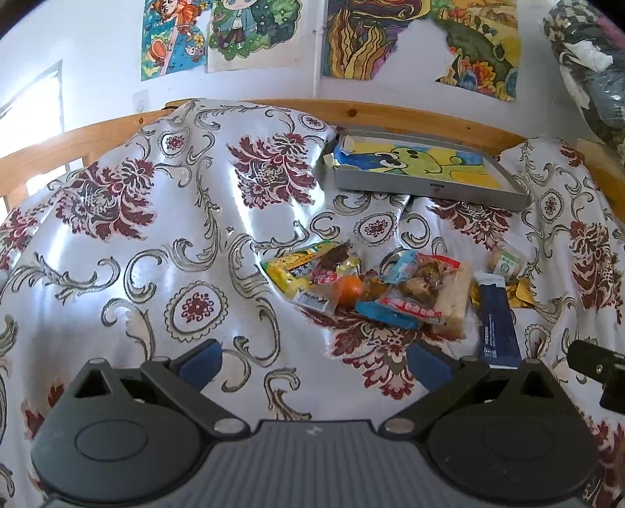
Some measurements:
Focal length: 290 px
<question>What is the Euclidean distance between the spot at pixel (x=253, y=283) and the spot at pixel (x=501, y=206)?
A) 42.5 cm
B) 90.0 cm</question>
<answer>A</answer>
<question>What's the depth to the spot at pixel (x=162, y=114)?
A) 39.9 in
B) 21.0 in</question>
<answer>B</answer>
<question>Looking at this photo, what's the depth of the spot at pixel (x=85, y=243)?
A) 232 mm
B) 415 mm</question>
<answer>A</answer>
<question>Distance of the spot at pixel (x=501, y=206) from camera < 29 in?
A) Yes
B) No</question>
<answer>A</answer>
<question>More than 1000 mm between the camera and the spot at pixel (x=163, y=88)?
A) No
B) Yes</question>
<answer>A</answer>
